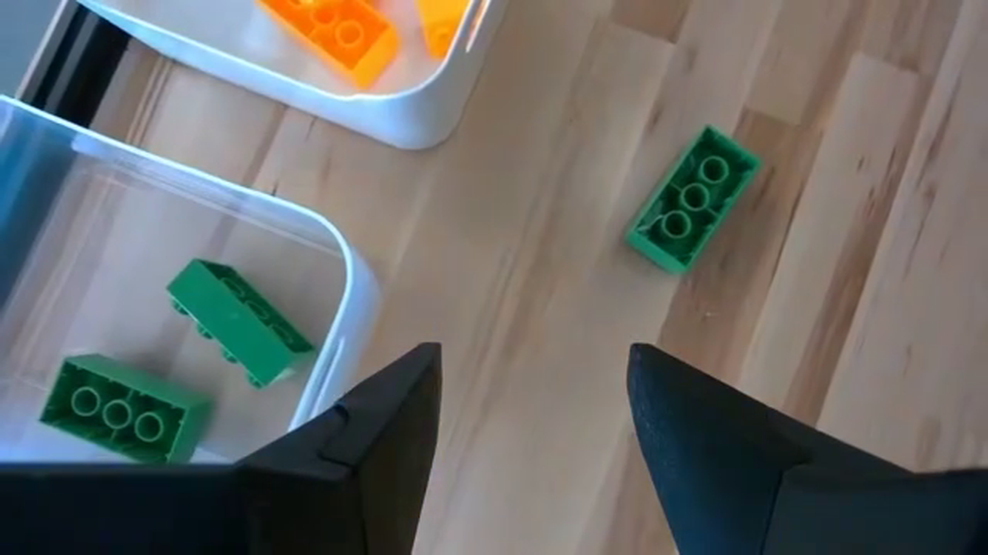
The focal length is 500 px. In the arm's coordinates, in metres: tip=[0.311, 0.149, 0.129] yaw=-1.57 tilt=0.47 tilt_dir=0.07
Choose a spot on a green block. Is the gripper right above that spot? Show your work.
Green block: at (681, 216)
Spot straight below the gripper: (529, 353)
Offset right in the image ≈ 0.072 m
Offset up in the image ≈ 0.064 m
Image right, in the arm's axes = (cos(yaw), sin(yaw)) = (cos(-1.57), sin(-1.57)) = (0.001, -1.000)
Image up, in the arm's axes = (-sin(yaw), cos(yaw)) = (1.000, 0.001)
Move = offset right × image right + offset up × image up = 0.072 × (0.001, -1.000) + 0.064 × (1.000, 0.001) = (0.064, -0.072) m
Target = tip + move = (0.311, 0.149) + (0.064, -0.072) = (0.375, 0.077) m
Length of the move = √(0.064² + (-0.072)²) = 0.096 m
Lined up (within 0.02 m)? 0.096 ≥ 0.02, so no
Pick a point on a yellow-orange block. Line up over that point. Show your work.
Yellow-orange block: at (341, 28)
Spot straight below the gripper: (529, 353)
Offset right in the image ≈ -0.089 m
Offset up in the image ≈ 0.155 m
Image right, in the arm's axes = (cos(yaw), sin(yaw)) = (cos(-1.57), sin(-1.57)) = (0.001, -1.000)
Image up, in the arm's axes = (-sin(yaw), cos(yaw)) = (1.000, 0.001)
Move = offset right × image right + offset up × image up = -0.089 × (0.001, -1.000) + 0.155 × (1.000, 0.001) = (0.155, 0.089) m
Target = tip + move = (0.311, 0.149) + (0.155, 0.089) = (0.466, 0.238) m
Length of the move = √(0.155² + 0.089²) = 0.179 m
Lined up before the move (within 0.02 m)? 0.179 ≥ 0.02, so no
